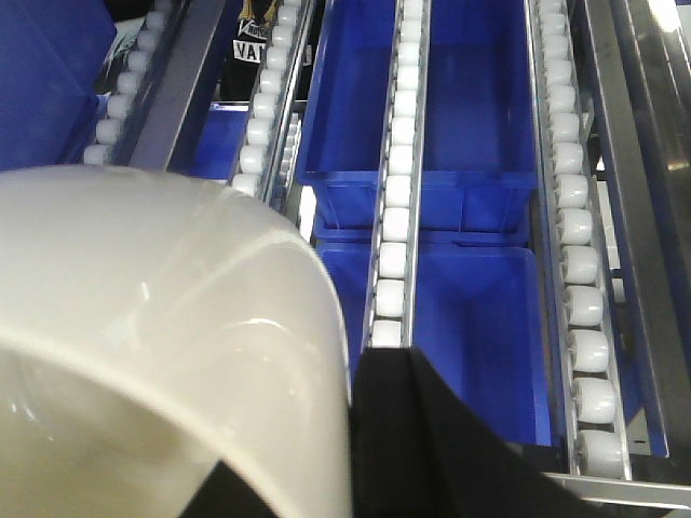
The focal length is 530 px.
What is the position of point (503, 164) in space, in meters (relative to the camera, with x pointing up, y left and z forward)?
(0.126, -0.256, 0.865)

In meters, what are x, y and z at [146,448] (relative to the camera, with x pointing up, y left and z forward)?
(-0.056, 0.054, 0.147)

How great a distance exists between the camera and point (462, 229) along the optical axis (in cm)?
82.6

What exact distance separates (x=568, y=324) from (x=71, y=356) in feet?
1.30

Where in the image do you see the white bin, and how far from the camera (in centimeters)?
[163, 325], 7.7 centimeters

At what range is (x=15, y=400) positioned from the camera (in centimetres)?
13.9

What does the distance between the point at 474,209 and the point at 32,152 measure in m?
0.56

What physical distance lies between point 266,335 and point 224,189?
4.9 centimetres

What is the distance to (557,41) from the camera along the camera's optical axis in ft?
1.74

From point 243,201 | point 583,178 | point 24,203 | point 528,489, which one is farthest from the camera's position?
point 583,178

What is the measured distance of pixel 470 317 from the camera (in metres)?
0.89

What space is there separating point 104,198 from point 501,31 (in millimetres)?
1002

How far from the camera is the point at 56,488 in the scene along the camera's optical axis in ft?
0.46

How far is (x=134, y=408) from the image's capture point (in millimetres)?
147

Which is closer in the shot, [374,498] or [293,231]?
[374,498]

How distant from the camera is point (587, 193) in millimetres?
441

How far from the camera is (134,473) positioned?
0.479 feet

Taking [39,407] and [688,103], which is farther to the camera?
[688,103]
